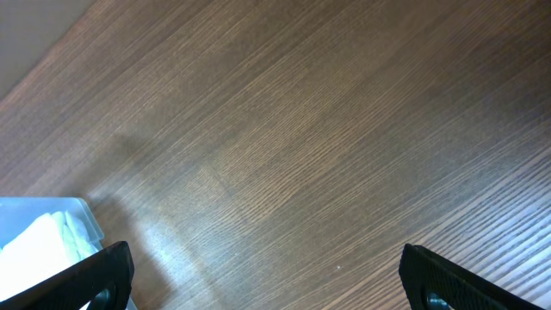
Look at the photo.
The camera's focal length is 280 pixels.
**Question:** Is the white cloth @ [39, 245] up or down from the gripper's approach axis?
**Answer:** Move the gripper down.

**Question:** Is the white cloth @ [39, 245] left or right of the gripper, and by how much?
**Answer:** 27.2 cm to the left or so.

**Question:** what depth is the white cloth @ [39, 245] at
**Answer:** About 32.0 cm from the camera.

